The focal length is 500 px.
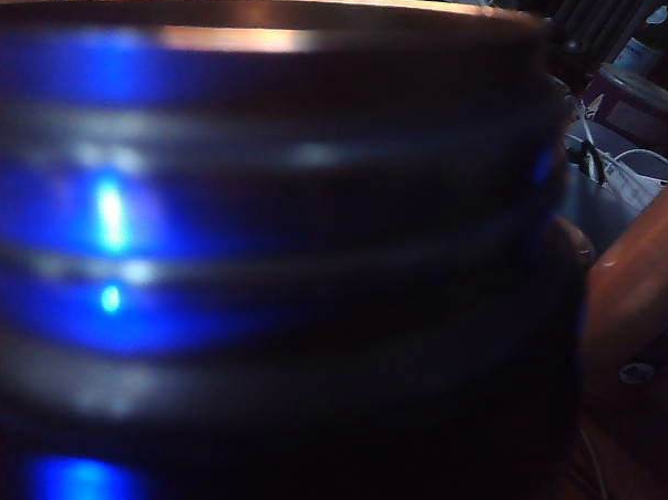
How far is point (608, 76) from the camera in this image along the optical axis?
60.0 centimetres

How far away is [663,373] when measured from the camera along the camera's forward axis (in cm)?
29.3

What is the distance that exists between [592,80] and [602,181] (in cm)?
32.6

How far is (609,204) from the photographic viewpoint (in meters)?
0.371

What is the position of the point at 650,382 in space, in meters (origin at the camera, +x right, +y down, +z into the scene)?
(0.188, 0.079, 0.299)

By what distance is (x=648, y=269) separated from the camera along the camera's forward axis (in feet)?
0.884

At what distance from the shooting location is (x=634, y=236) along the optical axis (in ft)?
0.922

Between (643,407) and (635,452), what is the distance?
46mm

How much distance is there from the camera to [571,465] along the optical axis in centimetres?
28.4

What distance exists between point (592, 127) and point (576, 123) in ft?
0.065

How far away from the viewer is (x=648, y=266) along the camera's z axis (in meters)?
0.270

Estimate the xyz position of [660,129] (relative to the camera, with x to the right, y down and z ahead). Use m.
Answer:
(0.377, -0.139, 0.578)

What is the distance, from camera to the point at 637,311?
277 millimetres

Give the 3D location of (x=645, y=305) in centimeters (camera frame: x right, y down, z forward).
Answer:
(16.9, 3.0, 27.3)

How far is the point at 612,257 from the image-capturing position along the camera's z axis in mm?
294
